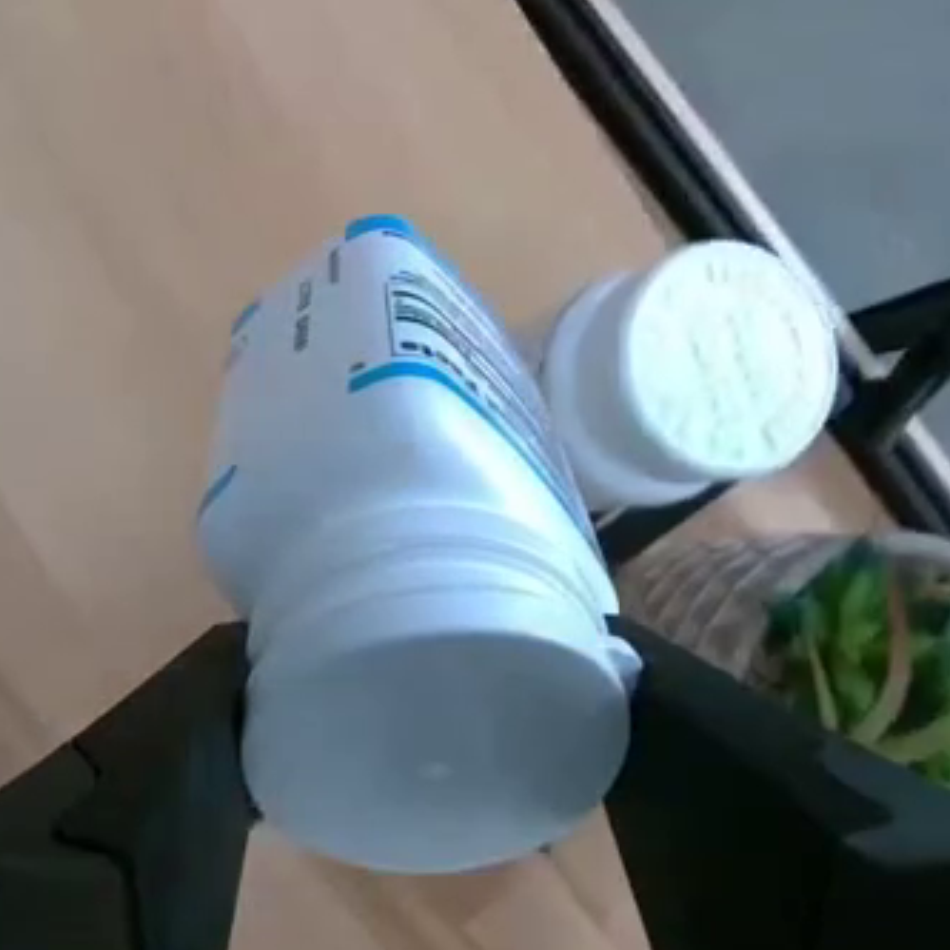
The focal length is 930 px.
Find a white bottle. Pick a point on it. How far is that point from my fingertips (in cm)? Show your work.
Where the fingertips would meet: pixel (430, 663), depth ≈ 10.9 cm
White bottle: pixel (686, 375), depth ≈ 16.3 cm
Ahead = object depth - fingertip depth = 16.3 - 10.9 = 5.4 cm
Right of the fingertips ≈ 5.0 cm
Down from the fingertips ≈ -4.1 cm
Straight-line distance = √(ahead² + right² + down²) = √(5.4² + 5.0² + (-4.1)²) = 8.4 cm
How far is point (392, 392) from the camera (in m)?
0.10
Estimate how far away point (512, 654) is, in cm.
8.4
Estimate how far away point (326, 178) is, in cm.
25.0
